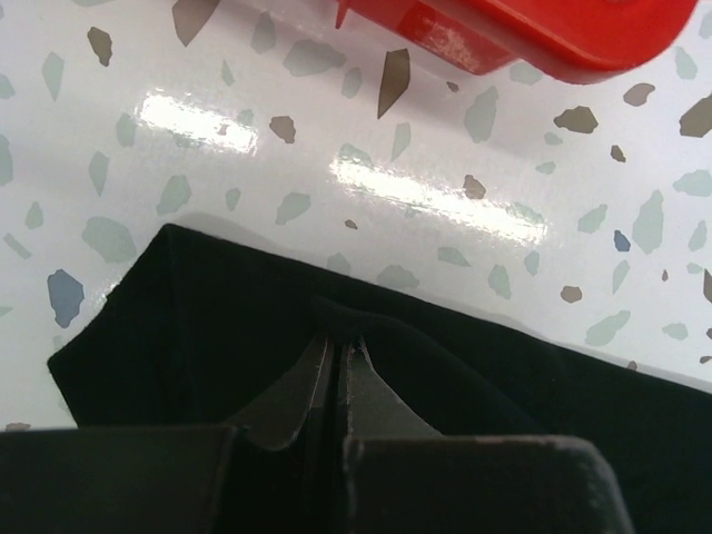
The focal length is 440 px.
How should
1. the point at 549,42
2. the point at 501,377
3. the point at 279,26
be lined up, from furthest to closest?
the point at 501,377
the point at 279,26
the point at 549,42

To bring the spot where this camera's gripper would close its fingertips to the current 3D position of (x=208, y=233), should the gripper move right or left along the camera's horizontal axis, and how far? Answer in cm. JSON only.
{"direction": "left", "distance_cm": 5.0}

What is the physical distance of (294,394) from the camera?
0.090m

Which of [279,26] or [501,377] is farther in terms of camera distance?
[501,377]

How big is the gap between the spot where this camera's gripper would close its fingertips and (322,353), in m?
0.029

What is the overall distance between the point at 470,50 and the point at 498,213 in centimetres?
6.3

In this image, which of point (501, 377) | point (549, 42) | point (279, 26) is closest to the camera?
point (549, 42)

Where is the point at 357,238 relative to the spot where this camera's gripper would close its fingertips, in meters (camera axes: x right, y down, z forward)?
(0.006, -0.037, 0.024)

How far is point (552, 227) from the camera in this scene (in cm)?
18.3

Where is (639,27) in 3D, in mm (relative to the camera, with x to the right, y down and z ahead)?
(60, -53, 93)

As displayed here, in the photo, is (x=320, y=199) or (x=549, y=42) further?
(x=320, y=199)

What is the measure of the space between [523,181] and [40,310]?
194 millimetres

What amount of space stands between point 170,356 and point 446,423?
0.116 m

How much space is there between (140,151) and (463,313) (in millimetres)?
140

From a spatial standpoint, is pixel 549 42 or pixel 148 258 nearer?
pixel 549 42

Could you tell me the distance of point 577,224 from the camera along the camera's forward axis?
0.184 m

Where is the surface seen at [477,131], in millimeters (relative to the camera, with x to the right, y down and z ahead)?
(46, -55, 172)

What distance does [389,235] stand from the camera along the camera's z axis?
17.4 centimetres

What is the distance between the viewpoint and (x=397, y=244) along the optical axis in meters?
0.175

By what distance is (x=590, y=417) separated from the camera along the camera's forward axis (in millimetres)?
196

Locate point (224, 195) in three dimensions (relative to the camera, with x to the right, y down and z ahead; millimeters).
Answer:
(-52, -28, 162)

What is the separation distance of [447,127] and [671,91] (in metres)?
0.099

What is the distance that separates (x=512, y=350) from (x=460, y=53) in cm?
12.0

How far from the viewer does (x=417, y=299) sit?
0.178 metres

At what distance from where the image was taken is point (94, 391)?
165 mm

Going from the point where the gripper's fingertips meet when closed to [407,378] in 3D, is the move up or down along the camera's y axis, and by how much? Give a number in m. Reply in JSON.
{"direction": "down", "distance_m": 0.020}

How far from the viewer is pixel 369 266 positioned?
0.175 m
